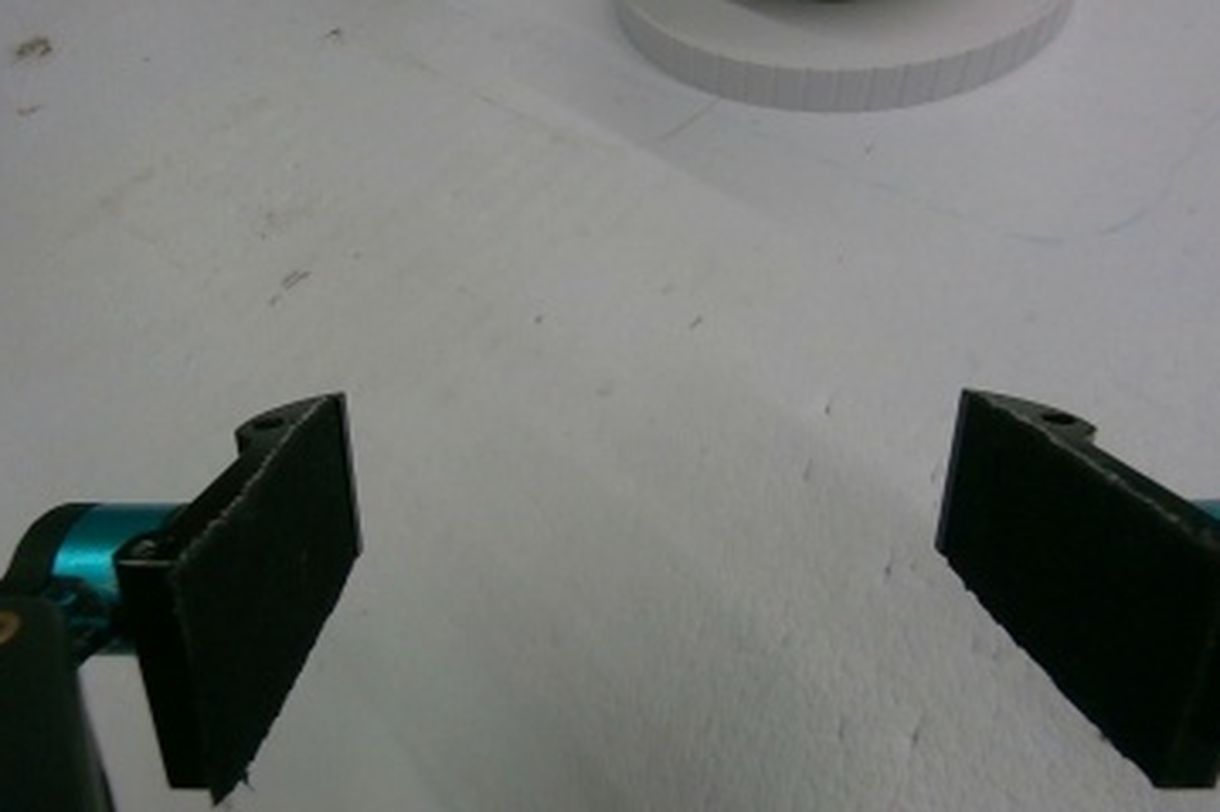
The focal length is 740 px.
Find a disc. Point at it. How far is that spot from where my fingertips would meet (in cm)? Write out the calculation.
Where the fingertips would meet: pixel (628, 446), depth ≈ 11.2 cm
Disc: pixel (844, 39), depth ≈ 24.4 cm
Ahead = object depth - fingertip depth = 24.4 - 11.2 = 13.2 cm
Right of the fingertips ≈ 8.2 cm
Down from the fingertips ≈ -12.8 cm
Total distance = √(ahead² + right² + down²) = √(13.2² + 8.2² + (-12.8)²) = 20.1 cm
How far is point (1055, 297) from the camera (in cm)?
19.4
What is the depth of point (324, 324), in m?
0.219
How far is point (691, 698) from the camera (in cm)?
14.9
